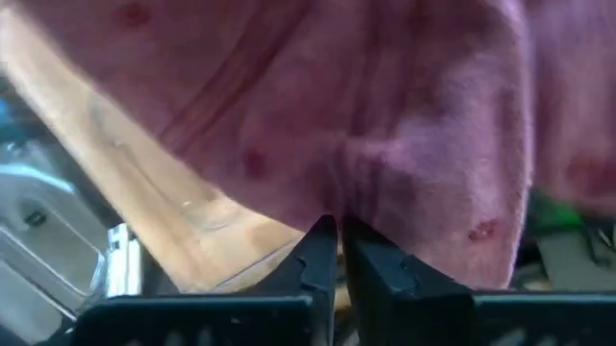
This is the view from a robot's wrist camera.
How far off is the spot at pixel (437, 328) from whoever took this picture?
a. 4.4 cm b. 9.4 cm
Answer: a
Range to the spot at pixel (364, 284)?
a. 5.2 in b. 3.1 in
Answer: b
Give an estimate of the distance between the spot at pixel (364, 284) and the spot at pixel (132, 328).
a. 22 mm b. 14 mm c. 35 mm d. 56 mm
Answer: d
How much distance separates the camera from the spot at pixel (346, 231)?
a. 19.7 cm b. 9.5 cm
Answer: b
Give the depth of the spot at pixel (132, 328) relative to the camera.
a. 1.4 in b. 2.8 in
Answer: a
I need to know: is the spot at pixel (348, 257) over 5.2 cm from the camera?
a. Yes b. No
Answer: a
